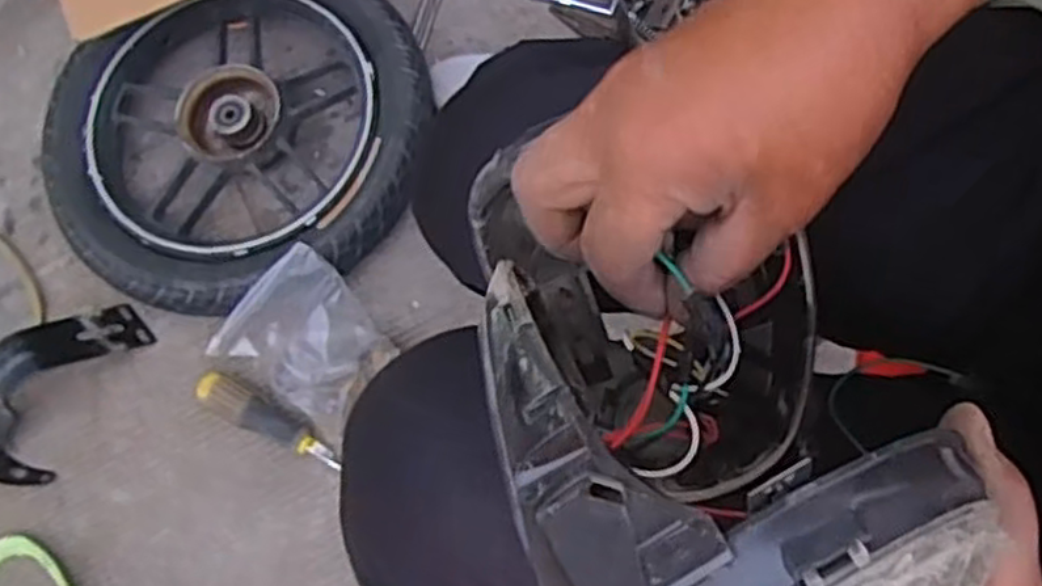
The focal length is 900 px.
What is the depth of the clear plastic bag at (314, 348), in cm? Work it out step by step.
Opposite edges: (243, 296), (369, 380)
Physical size ≈ 13.2 cm
Size in the image = √((369 - 243)² + (380 - 296)²) = 151 px
Distance = focal length × physical size / size in the image = 900 × 13.2 / 151 = 78.7 cm
